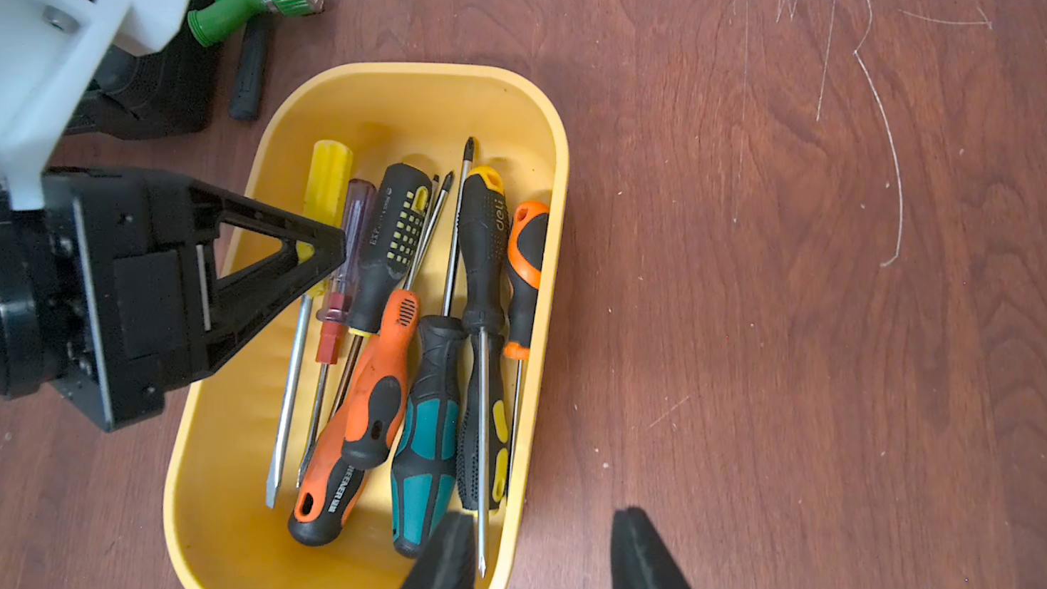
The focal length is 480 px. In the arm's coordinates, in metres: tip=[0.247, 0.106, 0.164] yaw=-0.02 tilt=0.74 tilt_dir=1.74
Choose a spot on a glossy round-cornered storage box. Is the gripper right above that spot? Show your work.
Glossy round-cornered storage box: pixel (234, 513)
Where the gripper would land: (601, 459)
Gap right in the image ≈ -0.181 m
Gap up in the image ≈ -0.027 m
Image right, in the arm's axes = (cos(yaw), sin(yaw)) = (cos(-0.02), sin(-0.02)) = (1.000, -0.020)
Image up, in the arm's axes = (-sin(yaw), cos(yaw)) = (0.020, 1.000)
Move = gap right × image right + gap up × image up = -0.181 × (1.000, -0.020) + (-0.027) × (0.020, 1.000) = (-0.182, -0.023) m
Goal = tip + move = (0.247, 0.106) + (-0.182, -0.023) = (0.065, 0.083) m
Distance to move = √((-0.182)² + (-0.023)²) = 0.183 m
Lined up (within 0.02 m)? 0.183 ≥ 0.02, so no
